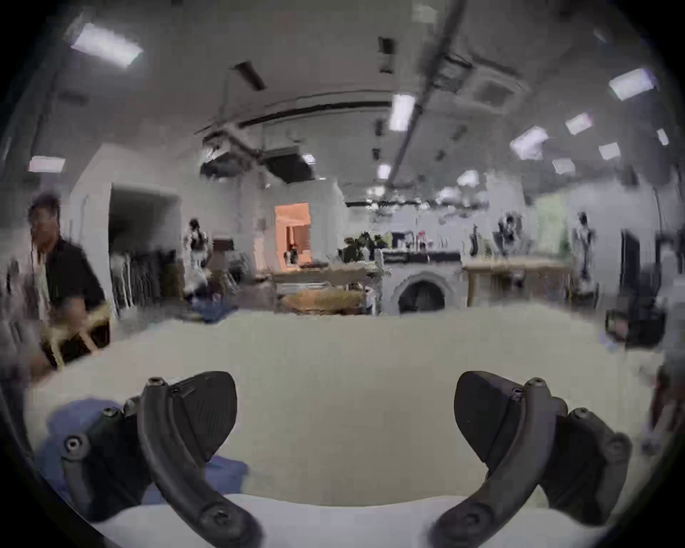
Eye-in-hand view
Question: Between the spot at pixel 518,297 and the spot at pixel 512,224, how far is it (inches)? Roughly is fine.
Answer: That's roughly 59 in.

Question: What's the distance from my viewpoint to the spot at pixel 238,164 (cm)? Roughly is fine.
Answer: It's roughly 470 cm from the lens.

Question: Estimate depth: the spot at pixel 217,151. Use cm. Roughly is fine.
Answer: Roughly 412 cm.

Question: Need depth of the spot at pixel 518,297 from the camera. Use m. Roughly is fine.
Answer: Roughly 2.97 m from the viewpoint.

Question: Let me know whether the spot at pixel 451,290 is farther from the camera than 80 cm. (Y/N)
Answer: Y

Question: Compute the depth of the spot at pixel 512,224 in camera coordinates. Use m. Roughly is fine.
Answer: About 3.20 m.

